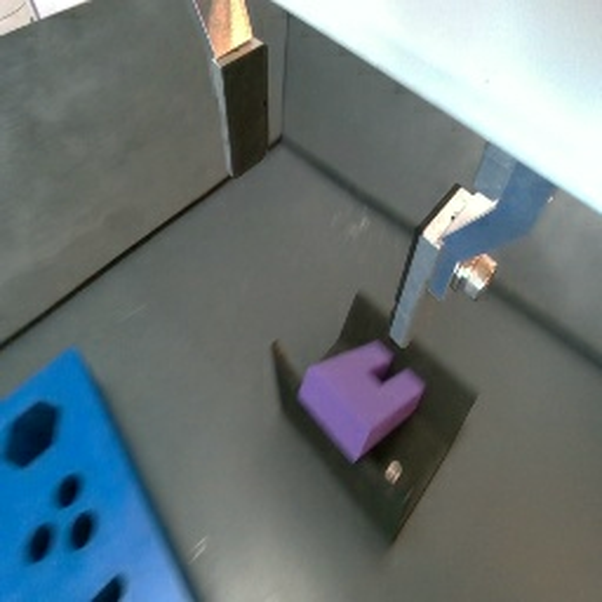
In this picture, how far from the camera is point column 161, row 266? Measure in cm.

43.1 cm

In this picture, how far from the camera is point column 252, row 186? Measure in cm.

49.6 cm

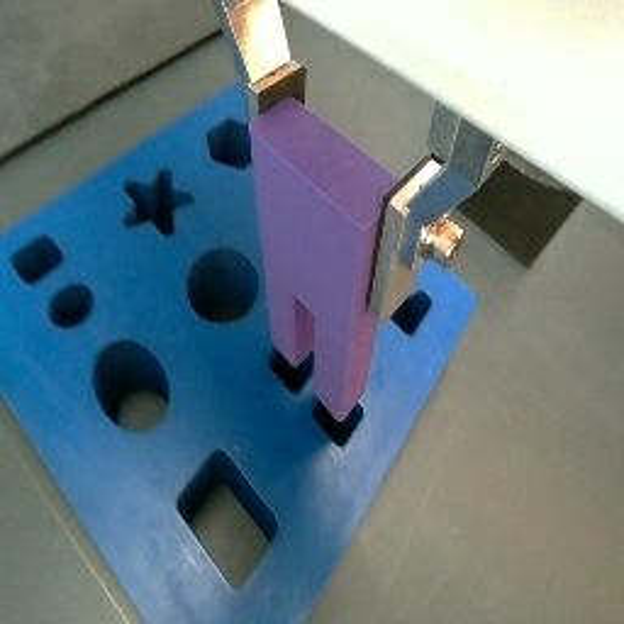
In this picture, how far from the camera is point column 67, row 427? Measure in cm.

18.1 cm

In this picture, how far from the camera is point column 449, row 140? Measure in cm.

9.8 cm

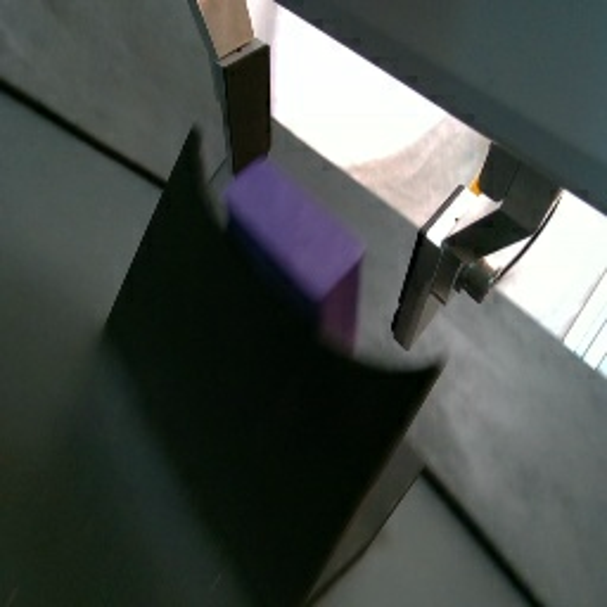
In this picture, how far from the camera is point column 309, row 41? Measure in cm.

69.5 cm

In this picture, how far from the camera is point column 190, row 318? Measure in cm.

13.8 cm

